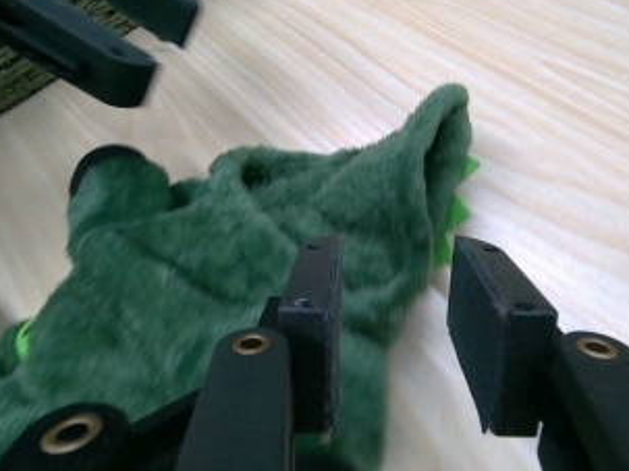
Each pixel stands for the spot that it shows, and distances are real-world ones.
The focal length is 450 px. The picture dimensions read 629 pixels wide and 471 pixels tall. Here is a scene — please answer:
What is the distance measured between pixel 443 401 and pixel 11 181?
26.6 cm

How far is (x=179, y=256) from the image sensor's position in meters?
0.159

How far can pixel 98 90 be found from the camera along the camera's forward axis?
156mm

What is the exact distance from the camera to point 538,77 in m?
0.224

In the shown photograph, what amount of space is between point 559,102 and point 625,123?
0.031 m

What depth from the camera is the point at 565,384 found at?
2.40 inches

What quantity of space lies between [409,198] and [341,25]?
0.163 m

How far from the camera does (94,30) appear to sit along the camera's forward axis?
0.146 metres

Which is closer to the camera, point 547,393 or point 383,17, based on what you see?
point 547,393

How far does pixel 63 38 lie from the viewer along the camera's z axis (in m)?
0.143

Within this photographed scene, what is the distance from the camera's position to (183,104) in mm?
273

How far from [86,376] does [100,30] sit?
0.110 metres

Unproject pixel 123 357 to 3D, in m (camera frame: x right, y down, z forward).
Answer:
(-0.060, 0.039, 0.147)

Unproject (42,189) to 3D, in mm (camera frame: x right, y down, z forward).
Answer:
(-152, -26, 266)

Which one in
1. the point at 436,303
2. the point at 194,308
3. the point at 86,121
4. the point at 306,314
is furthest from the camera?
the point at 86,121

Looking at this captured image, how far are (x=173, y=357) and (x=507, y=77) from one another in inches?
8.15

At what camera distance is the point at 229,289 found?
0.494 feet

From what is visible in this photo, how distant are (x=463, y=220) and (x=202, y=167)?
13.8 centimetres

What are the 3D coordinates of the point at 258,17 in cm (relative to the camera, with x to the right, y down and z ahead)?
(-3.6, -14.3, 30.0)

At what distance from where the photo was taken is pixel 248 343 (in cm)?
6.6

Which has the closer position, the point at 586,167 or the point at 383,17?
the point at 586,167

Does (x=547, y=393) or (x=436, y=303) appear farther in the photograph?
(x=436, y=303)

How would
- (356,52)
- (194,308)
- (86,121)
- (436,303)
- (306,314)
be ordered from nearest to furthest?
(306,314) → (194,308) → (436,303) → (356,52) → (86,121)
